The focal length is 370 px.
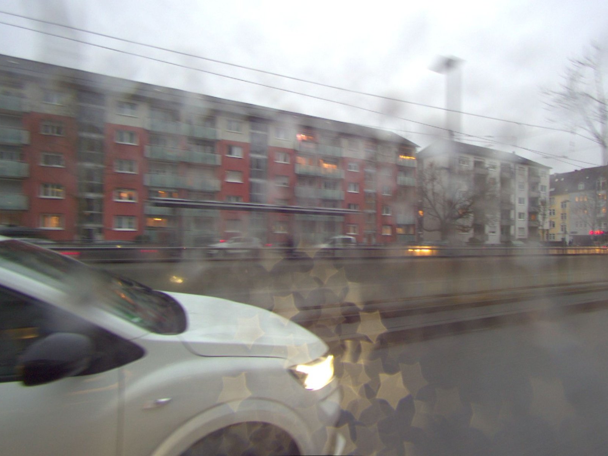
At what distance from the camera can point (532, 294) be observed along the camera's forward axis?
760 cm

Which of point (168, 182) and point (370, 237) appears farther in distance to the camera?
point (370, 237)

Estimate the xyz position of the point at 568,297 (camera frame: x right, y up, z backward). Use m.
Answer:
(5.66, -1.43, -7.74)

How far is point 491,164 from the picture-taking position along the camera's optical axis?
63441mm

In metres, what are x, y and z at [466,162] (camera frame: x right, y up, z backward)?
(26.39, 10.17, -59.53)

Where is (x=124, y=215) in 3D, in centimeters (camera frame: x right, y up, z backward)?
(-1703, 114, -3652)

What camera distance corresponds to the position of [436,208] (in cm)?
6032

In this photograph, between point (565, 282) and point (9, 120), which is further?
point (9, 120)

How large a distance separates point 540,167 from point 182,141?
65335 millimetres

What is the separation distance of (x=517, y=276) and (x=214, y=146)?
37251 millimetres

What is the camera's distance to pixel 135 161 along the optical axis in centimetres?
3675

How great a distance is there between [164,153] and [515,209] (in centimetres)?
5890

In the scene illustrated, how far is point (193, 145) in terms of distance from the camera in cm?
4041

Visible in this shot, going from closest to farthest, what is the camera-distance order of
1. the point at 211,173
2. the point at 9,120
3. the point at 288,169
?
the point at 9,120 → the point at 211,173 → the point at 288,169

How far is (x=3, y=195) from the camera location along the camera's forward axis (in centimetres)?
3192

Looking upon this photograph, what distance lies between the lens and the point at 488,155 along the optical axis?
6241 centimetres

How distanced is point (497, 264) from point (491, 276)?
0.85 ft

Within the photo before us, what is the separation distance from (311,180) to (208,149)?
42.5 feet

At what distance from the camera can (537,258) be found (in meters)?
8.04

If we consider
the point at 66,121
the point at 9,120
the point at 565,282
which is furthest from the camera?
the point at 9,120

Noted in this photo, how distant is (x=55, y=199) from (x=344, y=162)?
30938 millimetres

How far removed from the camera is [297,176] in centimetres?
4619

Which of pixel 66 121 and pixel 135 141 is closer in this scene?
pixel 66 121
